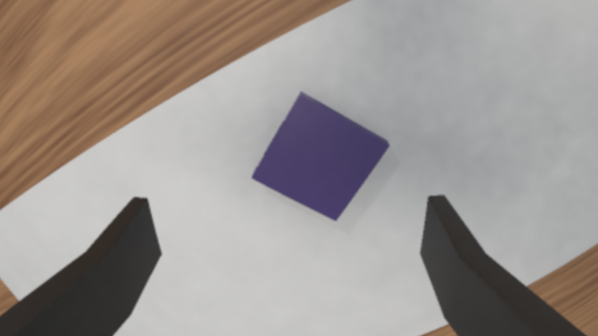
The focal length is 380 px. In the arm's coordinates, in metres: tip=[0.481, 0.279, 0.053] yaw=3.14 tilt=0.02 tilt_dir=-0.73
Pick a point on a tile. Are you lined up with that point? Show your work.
Tile: at (320, 158)
Where the gripper would land: (299, 131)
Gap right in the picture ≈ 0.011 m
Gap up in the picture ≈ -0.015 m
Picture right, in the arm's axes = (cos(yaw), sin(yaw)) = (cos(3.14), sin(3.14)) = (-1.000, 0.002)
Picture up, in the arm's axes = (-sin(yaw), cos(yaw)) = (-0.002, -1.000)
Move = gap right * picture right + gap up * picture up = 0.011 * (-1.000, 0.002) + (-0.015) * (-0.002, -1.000) = (-0.011, 0.015) m
New position = tip + move = (0.481, 0.279) + (-0.011, 0.015) = (0.470, 0.294) m
Length of the move = sqrt((-0.011)^2 + 0.015^2) = 0.019 m
Lined up (within 0.02 m)? 0.019 < 0.02, so yes
